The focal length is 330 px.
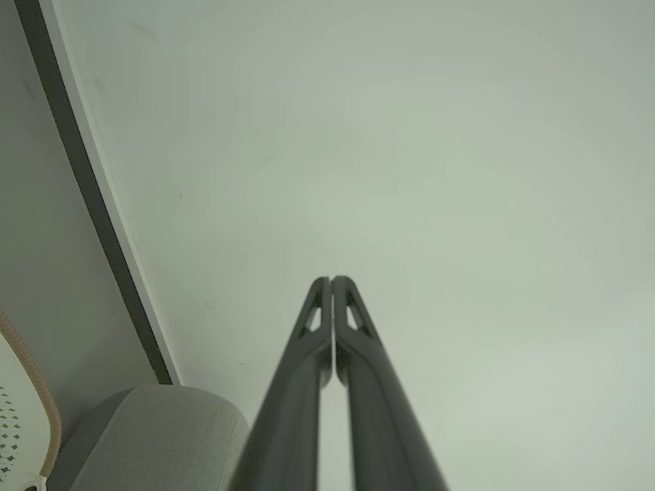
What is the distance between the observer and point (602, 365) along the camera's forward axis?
86.4 cm

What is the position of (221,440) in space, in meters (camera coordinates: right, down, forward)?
(-0.192, 0.356, 0.582)

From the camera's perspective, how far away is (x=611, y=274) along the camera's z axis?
72.3cm

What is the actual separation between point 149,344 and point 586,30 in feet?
3.678

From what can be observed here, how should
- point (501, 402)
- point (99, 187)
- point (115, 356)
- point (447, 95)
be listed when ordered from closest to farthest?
point (447, 95) → point (99, 187) → point (115, 356) → point (501, 402)

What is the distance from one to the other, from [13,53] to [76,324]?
1.587 feet

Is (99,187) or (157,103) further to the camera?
(99,187)

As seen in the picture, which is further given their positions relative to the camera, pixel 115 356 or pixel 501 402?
pixel 501 402

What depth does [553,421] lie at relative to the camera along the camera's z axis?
39.12 inches

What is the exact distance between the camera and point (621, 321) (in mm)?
787

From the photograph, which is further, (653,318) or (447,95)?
(653,318)

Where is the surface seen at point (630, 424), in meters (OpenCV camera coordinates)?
(0.959, 0.567, 0.989)

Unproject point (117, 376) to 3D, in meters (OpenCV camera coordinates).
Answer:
(-0.502, 0.314, 0.767)

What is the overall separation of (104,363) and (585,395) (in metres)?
1.284

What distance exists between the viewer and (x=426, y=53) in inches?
21.05

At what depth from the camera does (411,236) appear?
2.282 feet

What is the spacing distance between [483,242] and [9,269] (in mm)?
854

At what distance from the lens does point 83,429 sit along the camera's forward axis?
0.577m

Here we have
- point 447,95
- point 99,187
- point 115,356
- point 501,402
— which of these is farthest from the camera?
point 501,402

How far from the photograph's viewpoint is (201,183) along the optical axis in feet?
2.124

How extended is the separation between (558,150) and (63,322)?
0.975 meters

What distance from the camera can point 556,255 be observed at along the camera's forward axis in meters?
0.706

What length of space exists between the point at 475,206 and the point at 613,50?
1.044ft
